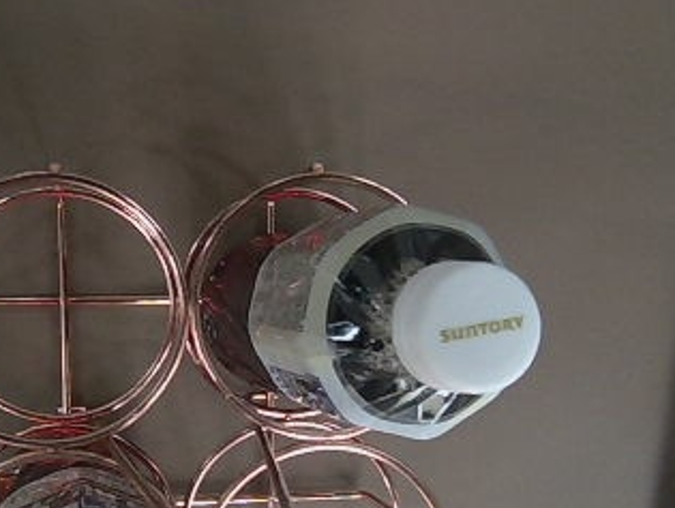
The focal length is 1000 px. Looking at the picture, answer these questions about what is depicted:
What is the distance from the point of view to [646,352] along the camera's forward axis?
47.1cm

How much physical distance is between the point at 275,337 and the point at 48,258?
159 mm

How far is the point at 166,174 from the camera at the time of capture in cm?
42.2

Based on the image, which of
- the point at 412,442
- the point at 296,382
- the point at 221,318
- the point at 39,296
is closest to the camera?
the point at 296,382

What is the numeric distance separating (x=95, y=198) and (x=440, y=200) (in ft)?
0.492

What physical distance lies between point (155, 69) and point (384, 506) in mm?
215

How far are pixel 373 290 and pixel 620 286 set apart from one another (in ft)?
0.793

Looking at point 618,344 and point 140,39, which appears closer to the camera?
point 140,39

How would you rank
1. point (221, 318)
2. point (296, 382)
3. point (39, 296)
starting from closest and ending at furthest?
point (296, 382) < point (221, 318) < point (39, 296)

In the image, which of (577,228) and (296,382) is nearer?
(296,382)

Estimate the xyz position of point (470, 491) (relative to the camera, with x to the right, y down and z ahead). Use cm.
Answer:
(6.1, 10.8, 45.3)

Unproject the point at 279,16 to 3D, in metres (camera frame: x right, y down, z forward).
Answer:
(-0.025, -0.100, 0.433)

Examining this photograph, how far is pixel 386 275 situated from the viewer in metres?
0.258

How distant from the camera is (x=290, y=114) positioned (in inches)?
17.09

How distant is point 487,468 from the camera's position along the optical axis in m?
0.455

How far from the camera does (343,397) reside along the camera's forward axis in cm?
26.2

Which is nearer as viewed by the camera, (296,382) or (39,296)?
(296,382)

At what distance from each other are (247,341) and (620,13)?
0.245 m

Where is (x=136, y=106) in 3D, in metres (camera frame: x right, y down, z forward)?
(-0.084, -0.062, 0.420)

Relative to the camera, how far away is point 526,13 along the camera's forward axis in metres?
0.457

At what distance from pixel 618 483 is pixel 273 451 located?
0.540 ft

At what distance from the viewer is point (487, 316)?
233 mm

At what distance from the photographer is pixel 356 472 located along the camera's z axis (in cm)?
44.2
